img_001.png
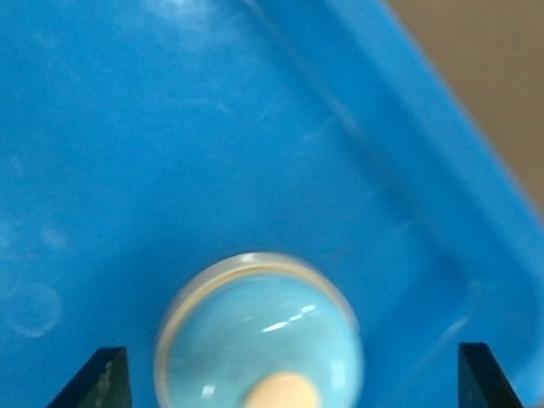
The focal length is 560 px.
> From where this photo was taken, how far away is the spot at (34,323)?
Around 182 mm
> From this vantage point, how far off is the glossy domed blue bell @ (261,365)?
Around 166 mm
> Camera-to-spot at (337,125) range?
Around 190 mm
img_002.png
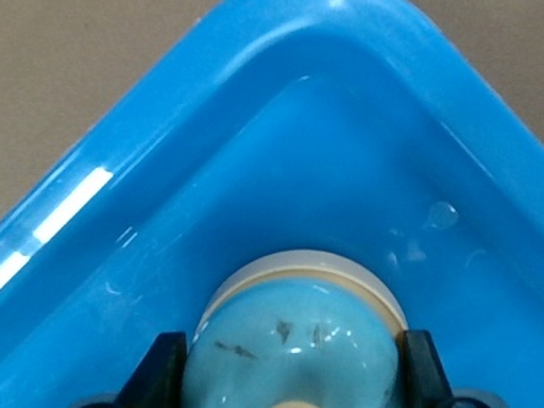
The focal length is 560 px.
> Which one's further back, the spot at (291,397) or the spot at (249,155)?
The spot at (249,155)
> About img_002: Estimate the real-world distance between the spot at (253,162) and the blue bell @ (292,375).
Around 60 mm
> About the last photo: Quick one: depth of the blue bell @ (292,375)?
Around 132 mm
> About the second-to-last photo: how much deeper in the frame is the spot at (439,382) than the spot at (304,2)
Around 39 mm
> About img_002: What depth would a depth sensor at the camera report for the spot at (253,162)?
Around 162 mm
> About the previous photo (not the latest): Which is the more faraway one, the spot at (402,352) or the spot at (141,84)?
The spot at (402,352)
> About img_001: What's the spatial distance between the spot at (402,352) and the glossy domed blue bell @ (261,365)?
Around 66 mm
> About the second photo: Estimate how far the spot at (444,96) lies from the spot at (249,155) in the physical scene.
Around 61 mm
